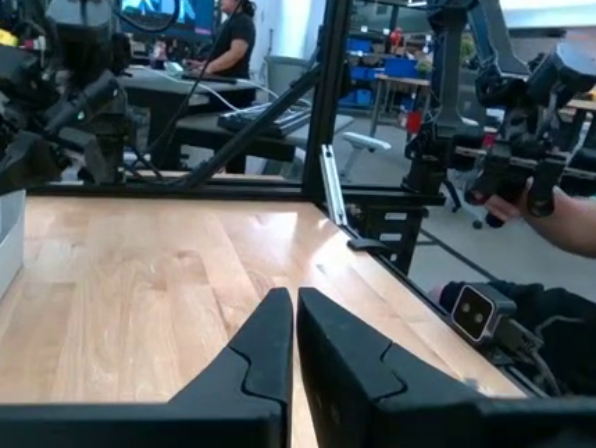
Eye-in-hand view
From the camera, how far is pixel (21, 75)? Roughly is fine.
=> I'd estimate 39 cm.
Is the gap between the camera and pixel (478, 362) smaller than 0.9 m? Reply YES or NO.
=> YES.
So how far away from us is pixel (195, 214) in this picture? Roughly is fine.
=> Estimated at 69 cm.
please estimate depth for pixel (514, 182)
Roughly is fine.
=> Around 60 cm.
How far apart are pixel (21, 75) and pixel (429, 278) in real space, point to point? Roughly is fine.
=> approx 241 cm
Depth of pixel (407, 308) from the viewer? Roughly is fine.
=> The camera is 52 cm from pixel (407, 308).
